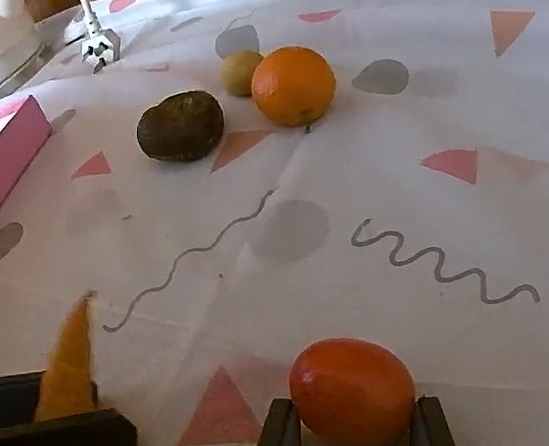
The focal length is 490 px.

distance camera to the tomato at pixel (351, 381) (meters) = 0.11
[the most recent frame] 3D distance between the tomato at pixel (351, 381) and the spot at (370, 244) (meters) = 0.07
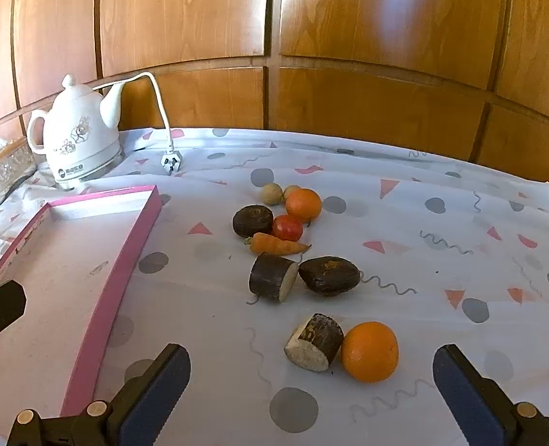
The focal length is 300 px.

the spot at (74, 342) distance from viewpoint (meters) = 0.19
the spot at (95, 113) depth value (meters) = 0.42
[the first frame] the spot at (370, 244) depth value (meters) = 0.17
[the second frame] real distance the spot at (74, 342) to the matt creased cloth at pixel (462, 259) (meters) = 0.39
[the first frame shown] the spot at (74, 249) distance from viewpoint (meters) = 0.21
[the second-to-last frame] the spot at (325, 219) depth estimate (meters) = 0.18
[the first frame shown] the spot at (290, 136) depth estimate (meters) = 0.23
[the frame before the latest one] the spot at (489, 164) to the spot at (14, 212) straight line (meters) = 0.24
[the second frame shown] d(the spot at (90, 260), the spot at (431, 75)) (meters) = 0.55
